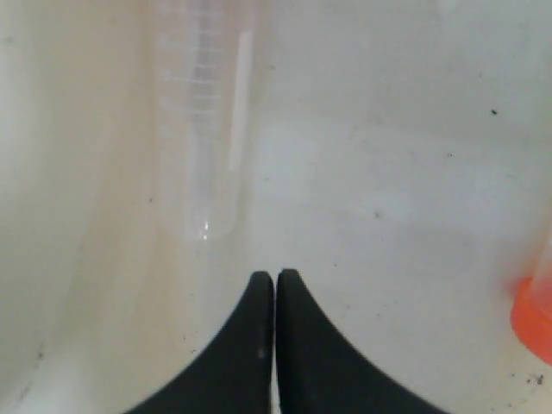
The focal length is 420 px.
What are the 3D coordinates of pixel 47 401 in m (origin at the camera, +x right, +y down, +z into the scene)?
(-0.130, 0.121, 0.245)

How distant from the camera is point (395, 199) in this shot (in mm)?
142

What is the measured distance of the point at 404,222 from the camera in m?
0.14

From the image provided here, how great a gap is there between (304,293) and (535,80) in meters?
0.09

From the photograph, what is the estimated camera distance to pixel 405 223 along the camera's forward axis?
0.475ft

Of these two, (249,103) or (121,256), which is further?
(121,256)

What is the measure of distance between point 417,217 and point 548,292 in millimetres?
43

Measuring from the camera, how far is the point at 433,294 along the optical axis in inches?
6.05

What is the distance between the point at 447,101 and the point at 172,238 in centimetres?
11.2

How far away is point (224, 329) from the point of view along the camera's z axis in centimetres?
8.5

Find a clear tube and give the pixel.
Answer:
[202,128]

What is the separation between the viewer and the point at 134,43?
0.14 m

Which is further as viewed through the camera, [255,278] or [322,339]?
[255,278]

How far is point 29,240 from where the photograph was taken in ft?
0.63

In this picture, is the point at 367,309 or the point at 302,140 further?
the point at 367,309

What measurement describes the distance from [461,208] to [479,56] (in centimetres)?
4.7

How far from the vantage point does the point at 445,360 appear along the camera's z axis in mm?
165

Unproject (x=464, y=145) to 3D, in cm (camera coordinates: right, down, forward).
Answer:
(5.7, -1.3, 12.9)
